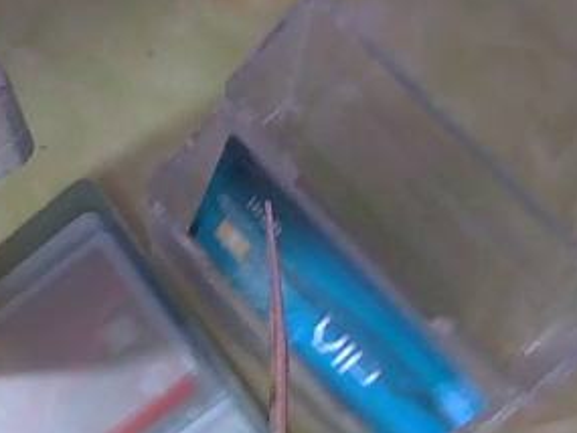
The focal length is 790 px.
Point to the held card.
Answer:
(280, 344)

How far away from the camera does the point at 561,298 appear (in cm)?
22.9

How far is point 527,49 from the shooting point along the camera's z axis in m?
0.239

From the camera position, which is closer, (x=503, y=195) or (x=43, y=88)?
(x=503, y=195)

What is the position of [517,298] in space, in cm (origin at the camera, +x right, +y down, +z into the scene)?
(6.7, 2.4, 23.1)

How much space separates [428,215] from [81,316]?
4.36 inches

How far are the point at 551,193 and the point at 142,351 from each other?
13.1 cm

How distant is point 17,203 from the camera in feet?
0.858

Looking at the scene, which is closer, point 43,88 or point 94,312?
point 94,312

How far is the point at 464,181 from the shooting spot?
23.8cm

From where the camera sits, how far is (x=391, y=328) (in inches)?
7.69

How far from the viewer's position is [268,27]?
0.254 m

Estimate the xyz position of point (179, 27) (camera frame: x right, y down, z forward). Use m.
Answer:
(-0.036, -0.062, 0.259)

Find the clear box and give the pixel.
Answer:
(523, 257)

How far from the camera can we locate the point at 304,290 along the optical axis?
0.680 ft

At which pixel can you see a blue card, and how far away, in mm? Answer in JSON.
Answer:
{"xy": [351, 330], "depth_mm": 203}

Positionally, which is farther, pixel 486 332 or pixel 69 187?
pixel 69 187

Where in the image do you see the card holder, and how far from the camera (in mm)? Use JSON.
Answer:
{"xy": [47, 409], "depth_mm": 241}

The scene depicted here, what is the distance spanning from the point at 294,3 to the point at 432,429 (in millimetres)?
138

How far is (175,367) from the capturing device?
0.780 feet

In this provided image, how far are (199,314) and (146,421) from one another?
0.036m
